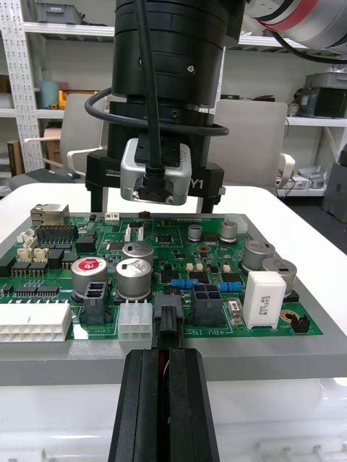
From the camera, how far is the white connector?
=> 4.5 inches
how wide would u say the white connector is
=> 0.5 inches
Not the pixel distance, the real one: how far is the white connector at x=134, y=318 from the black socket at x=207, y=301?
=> 1.2 inches
